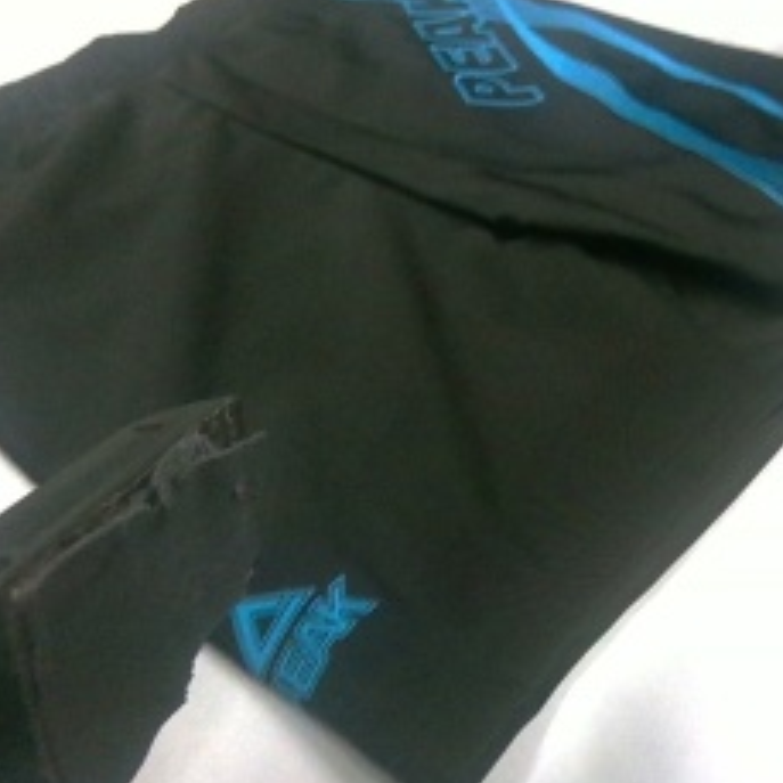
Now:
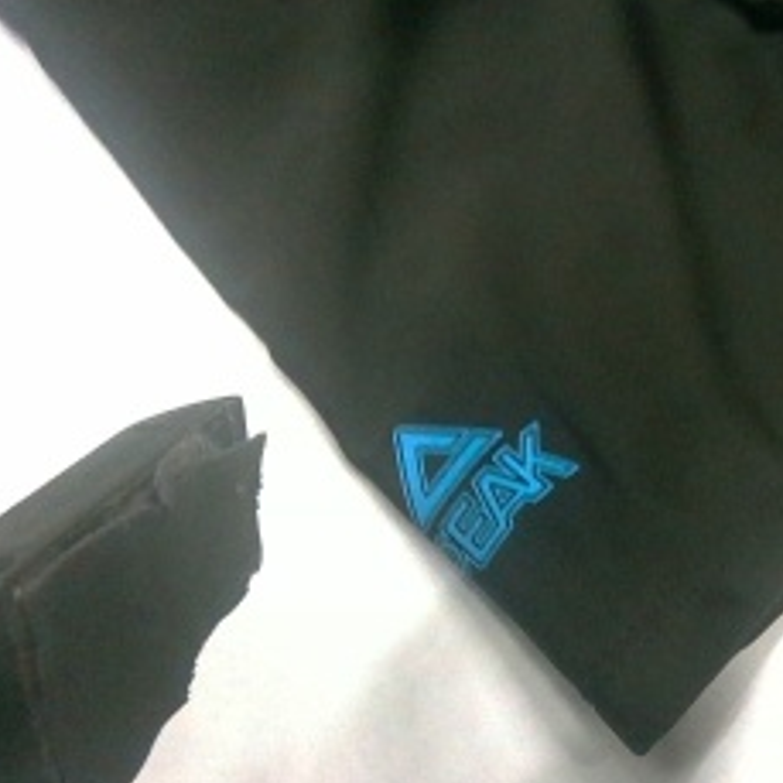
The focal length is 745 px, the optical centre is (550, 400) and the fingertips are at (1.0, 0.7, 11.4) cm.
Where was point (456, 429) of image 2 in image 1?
[279, 592]
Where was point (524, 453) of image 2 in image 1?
[333, 600]
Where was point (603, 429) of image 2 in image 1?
[396, 569]
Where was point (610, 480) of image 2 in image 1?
[403, 608]
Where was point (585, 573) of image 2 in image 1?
[388, 683]
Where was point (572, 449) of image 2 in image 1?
[372, 590]
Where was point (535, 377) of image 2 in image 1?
[340, 540]
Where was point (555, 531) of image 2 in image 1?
[361, 656]
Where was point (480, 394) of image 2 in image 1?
[297, 562]
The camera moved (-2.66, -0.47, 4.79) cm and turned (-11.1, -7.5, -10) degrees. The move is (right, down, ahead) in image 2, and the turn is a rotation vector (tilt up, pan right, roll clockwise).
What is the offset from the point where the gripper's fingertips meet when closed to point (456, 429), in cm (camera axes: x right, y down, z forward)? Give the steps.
Same point in image 1: (279, 592)
Lens distortion: small
With the camera's turn undone = (279, 592) rotated by (11.1, 7.5, 10) degrees = (375, 402)
Disparity in x = 375 - 456 = -81 px
Pixels from centre = 375 - 550 = -175 px
Depth = (focal length * move right - pixels from centre * move ahead) / disparity = (745 * (-2.66) - (-175) * 4.79) / (-81) = (-1981.7 - (-838.25)) / (-81) = -1143.45 / (-81) = 14.1 cm
Right of the camera = (x - centre x) * depth / focal length = (456 - 550) * 14.1 / 745 = -1.8 cm
Down from the camera = (y - centre y) * depth / focal length = (429 - 400) * 14.1 / 745 = 0.5 cm
From the fingertips = (right, down, depth) - fingertips = (-1.8, 0.5, 14.1) - (1.0, 0.7, 11.4) = (-2.8, -0.2, 2.7) cm
Would closing now pinch that exact spot? no
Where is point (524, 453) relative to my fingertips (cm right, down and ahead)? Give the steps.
Same point in image 1: (333, 600)
Lens distortion: small
With the camera's turn undone = (333, 600) rotated by (11.1, 7.5, 10) degrees = (423, 418)
Disparity in x = 423 - 524 = -101 px
Pixels from centre = 423 - 550 = -127 px
Depth = (focal length * move right - pixels from centre * move ahead) / disparity = (745 * (-2.66) - (-127) * 4.79) / (-101) = (-1981.7 - (-608.33)) / (-101) = -1373.37 / (-101) = 13.6 cm
Right of the camera = (x - centre x) * depth / focal length = (524 - 550) * 13.6 / 745 = -0.5 cm
Down from the camera = (y - centre y) * depth / focal length = (453 - 400) * 13.6 / 745 = 1.0 cm
From the fingertips = (right, down, depth) - fingertips = (-0.5, 1.0, 13.6) - (1.0, 0.7, 11.4) = (-1.5, 0.3, 2.2) cm
Would closing now pinch that exact spot? no
